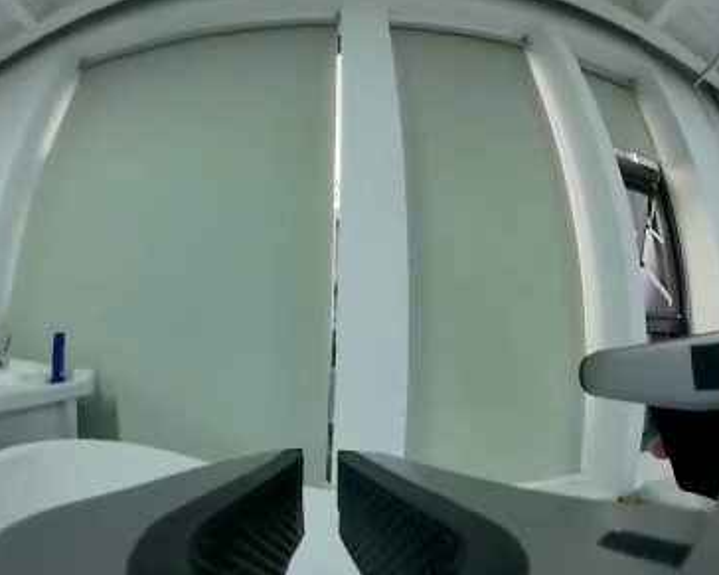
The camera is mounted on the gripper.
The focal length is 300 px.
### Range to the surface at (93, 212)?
Estimated at 38.9in.

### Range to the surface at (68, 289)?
Estimated at 36.0in.

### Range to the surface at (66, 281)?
Estimated at 36.2in.

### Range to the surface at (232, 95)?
Estimated at 44.9in.

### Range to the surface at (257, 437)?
Estimated at 35.0in.

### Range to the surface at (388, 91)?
Estimated at 41.2in.

